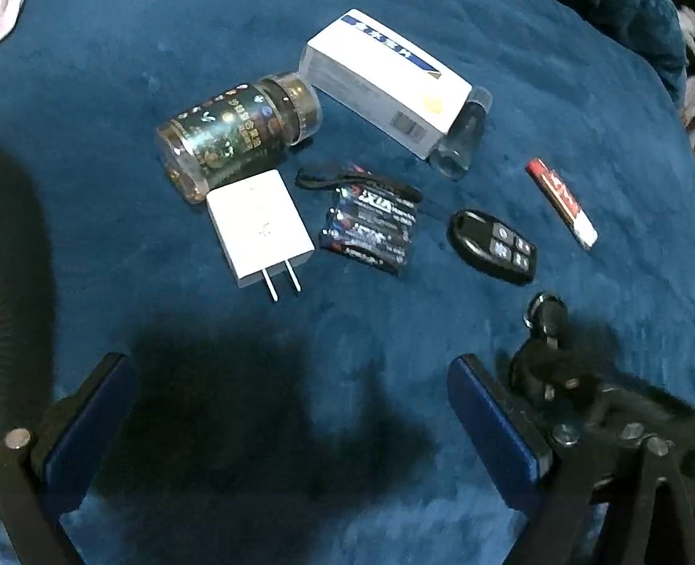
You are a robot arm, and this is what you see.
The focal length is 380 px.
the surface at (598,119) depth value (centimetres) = 34
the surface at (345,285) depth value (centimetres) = 20
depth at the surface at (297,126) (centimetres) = 18
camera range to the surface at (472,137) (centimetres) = 24
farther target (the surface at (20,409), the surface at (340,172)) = surface at (340,172)
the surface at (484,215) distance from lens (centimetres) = 23
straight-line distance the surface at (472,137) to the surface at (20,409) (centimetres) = 32
